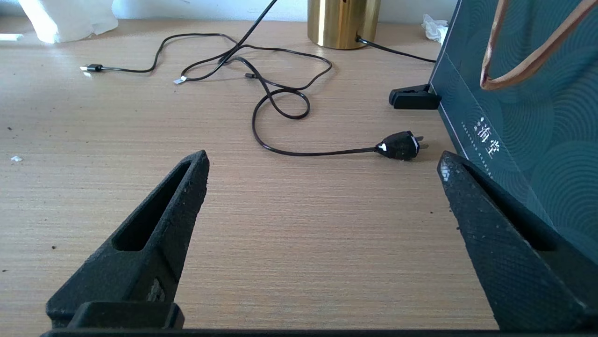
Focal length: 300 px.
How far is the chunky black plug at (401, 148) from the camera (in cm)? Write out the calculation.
True size ~ 2.9 cm
Edge pixels: (397, 133), (404, 159)
Apparent size = sqrt((404 - 397)**2 + (159 - 133)**2) = 27 px
Distance = focal length * true size / apparent size = 300 * 2.9 / 27 = 32.2 cm
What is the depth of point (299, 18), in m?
0.603
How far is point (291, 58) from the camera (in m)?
0.480
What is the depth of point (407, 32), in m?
0.551
